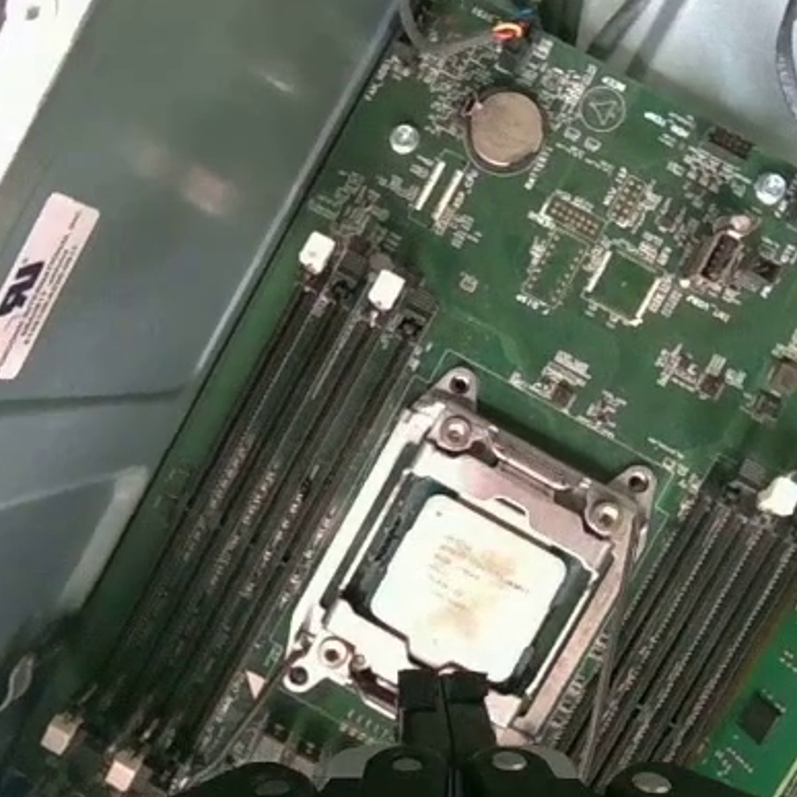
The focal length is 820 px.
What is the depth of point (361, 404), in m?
0.22
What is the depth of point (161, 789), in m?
0.22
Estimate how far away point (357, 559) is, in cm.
22.2
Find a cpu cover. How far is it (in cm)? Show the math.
Position in the image: (515, 478)
Edge pixels: (346, 513), (590, 643)
Size in pixels = sqrt((590 - 346)^2 + (643 - 513)^2) = 276 px
Physical size ≈ 7.6 cm
Depth = focal length * physical size / size in pixels = 820 * 7.6 / 276 = 22.6 cm
